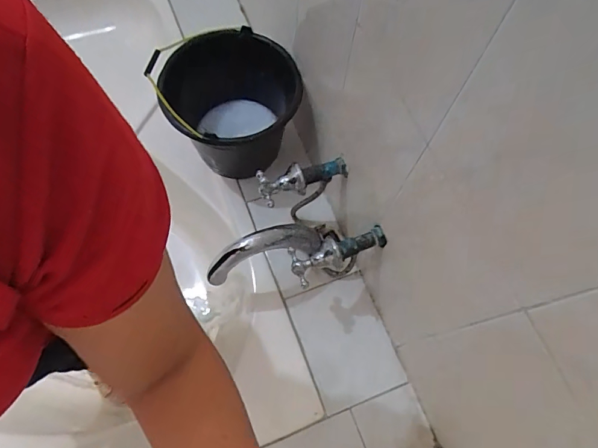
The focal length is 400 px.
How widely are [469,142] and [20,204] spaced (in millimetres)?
398

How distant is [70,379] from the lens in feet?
3.871

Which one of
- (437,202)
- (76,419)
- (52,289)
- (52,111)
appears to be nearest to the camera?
(52,111)

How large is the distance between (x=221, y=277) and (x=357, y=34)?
0.474 meters

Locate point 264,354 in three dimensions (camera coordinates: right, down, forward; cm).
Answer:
(-7.3, 27.6, 84.7)

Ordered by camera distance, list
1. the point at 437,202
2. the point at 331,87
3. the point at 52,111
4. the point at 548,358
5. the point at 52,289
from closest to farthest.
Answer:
the point at 52,111, the point at 52,289, the point at 548,358, the point at 437,202, the point at 331,87

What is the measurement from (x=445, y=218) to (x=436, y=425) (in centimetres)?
45.8

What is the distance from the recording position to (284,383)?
0.822 metres

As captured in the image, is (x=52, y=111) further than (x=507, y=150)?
No

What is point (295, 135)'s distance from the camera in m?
1.016

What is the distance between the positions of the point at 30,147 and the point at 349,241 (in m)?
0.588

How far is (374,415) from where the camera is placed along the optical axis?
31.63 inches

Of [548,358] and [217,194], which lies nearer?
[548,358]

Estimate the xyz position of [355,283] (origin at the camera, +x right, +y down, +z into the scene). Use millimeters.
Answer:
(126, 134, 898)

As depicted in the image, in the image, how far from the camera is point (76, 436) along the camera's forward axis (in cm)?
92.4

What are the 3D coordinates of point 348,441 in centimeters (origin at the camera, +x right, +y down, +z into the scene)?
(9.7, 42.4, 78.4)

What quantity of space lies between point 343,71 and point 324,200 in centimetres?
29.4

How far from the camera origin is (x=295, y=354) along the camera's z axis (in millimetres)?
839

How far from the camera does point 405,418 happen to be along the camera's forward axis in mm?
799

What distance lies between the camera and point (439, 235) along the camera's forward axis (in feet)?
1.943

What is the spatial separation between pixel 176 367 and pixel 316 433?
21.97 inches

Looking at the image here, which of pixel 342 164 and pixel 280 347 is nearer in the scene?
pixel 342 164

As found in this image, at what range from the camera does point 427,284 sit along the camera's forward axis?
67.8 centimetres
